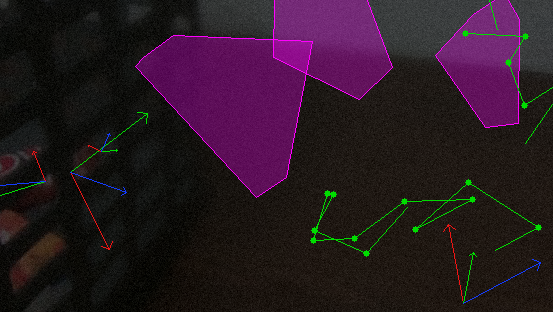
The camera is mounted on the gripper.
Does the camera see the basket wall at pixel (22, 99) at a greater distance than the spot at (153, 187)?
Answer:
no
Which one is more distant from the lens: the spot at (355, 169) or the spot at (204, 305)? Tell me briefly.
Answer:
That's the spot at (355, 169).
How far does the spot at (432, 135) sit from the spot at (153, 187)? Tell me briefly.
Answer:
I get 24.8 cm.
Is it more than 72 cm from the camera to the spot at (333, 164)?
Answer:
no
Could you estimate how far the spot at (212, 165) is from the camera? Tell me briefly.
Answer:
Close to 44.1 cm.
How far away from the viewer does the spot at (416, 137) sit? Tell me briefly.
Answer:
Its depth is about 46.5 cm.
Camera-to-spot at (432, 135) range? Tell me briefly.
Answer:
46.6 cm from the camera.
